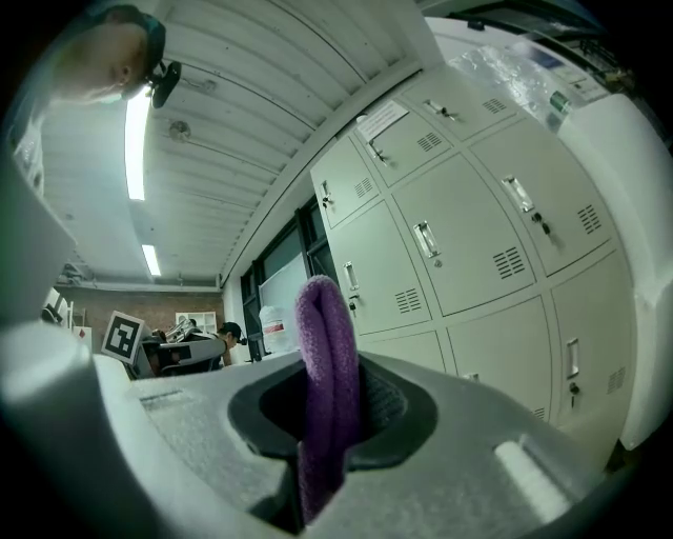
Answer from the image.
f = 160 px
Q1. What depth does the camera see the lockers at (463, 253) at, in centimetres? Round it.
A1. 36 centimeters

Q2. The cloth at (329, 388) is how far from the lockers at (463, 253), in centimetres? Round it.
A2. 46 centimeters

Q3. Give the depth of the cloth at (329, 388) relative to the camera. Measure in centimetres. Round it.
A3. 7 centimeters

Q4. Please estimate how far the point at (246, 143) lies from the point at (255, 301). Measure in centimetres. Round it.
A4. 291 centimeters

